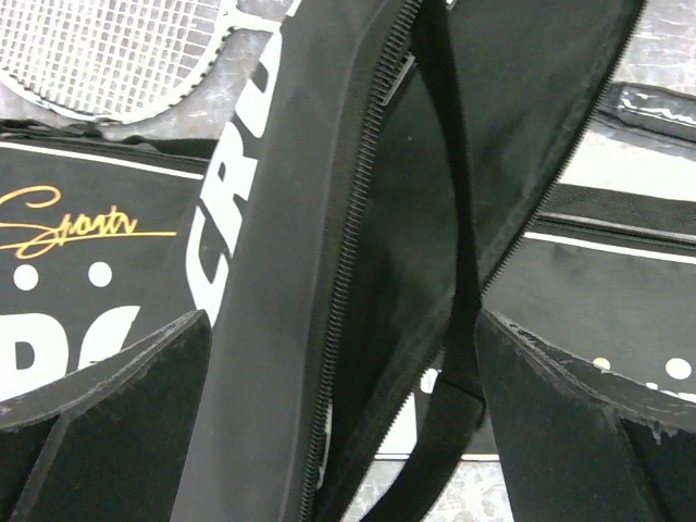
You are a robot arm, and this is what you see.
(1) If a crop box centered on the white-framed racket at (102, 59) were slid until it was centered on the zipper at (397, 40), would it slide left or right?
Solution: right
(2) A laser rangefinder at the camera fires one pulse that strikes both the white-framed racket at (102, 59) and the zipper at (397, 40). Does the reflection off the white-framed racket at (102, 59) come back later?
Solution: yes
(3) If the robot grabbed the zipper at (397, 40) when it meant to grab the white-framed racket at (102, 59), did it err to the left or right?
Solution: right
